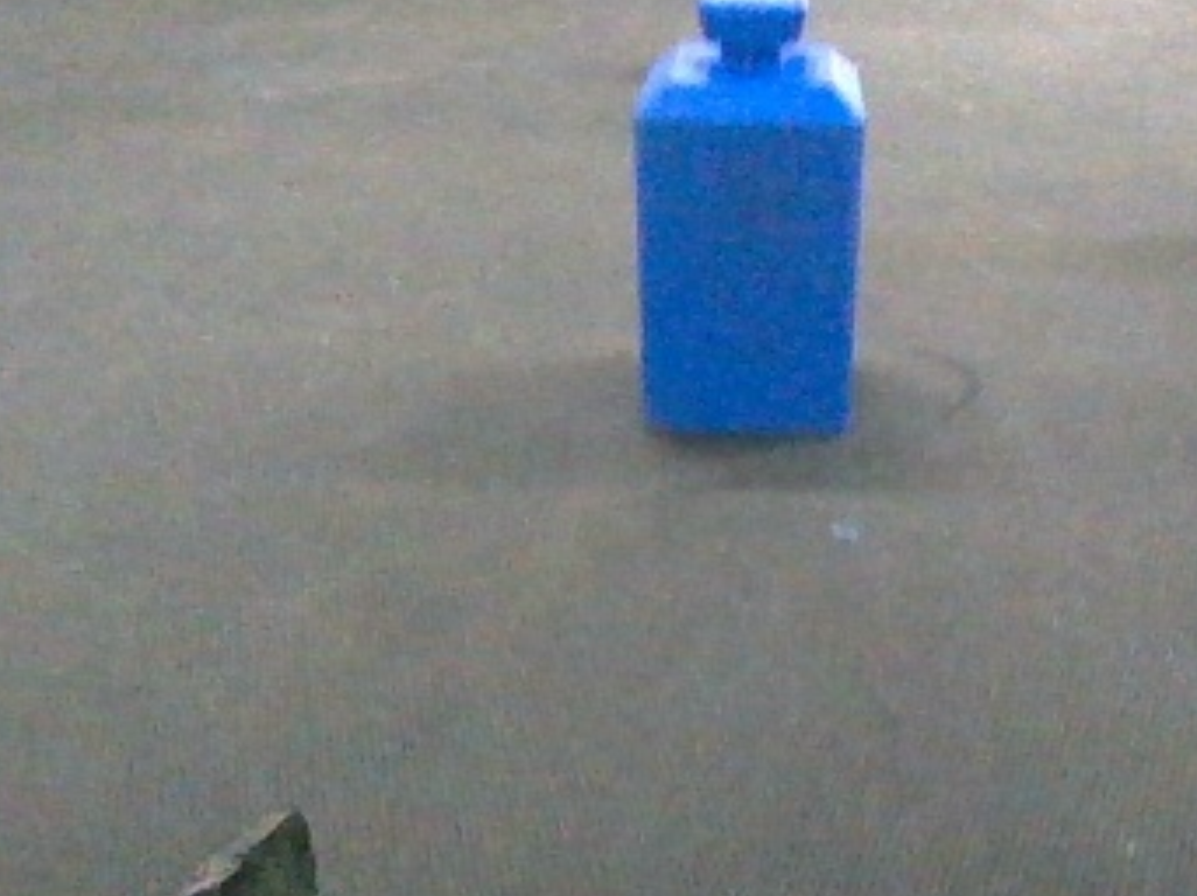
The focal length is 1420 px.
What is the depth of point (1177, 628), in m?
0.253
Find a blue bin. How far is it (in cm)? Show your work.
Location: (750, 110)
Edges: (638, 208), (859, 208)
Apparent size = 859 - 638 = 221 px
True size ≈ 4.6 cm
Distance from the camera = focal length * true size / apparent size = 1420 * 4.6 / 221 = 29.6 cm
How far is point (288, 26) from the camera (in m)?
0.705
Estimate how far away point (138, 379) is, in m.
0.339
